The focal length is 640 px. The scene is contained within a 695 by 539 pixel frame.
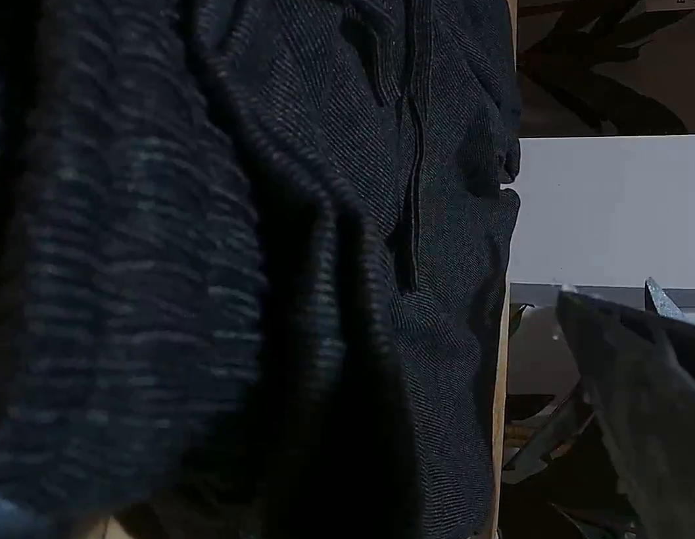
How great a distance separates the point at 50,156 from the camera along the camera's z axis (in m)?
0.069

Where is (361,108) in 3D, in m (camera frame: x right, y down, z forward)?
(0.004, -0.048, 0.194)

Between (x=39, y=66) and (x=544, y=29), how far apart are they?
1.308 m

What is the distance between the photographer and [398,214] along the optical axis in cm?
23.1

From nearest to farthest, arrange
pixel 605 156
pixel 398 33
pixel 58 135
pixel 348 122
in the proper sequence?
pixel 58 135 → pixel 348 122 → pixel 398 33 → pixel 605 156

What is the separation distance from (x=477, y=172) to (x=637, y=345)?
294mm

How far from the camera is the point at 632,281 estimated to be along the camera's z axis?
831 millimetres

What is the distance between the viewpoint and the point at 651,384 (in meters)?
0.087

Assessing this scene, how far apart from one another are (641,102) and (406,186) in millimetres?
1098

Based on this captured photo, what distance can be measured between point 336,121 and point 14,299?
0.126 metres

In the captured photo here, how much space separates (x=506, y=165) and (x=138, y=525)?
389mm

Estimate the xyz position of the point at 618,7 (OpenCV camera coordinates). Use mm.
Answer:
(516, -478, 1112)

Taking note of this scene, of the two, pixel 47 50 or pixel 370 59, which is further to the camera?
pixel 370 59

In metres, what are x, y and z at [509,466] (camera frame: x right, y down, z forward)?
(0.253, 0.314, 1.051)

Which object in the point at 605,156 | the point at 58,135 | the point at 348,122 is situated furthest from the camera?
the point at 605,156

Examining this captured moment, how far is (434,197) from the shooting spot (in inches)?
12.15

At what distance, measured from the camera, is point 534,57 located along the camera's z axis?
48.50 inches

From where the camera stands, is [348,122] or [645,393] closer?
[645,393]

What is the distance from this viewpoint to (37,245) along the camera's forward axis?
2.67 inches

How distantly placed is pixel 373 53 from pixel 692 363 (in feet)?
0.462

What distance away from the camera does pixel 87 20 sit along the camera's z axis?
7.3cm

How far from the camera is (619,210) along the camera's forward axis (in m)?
0.838

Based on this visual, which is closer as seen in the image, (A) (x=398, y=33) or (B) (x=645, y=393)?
(B) (x=645, y=393)
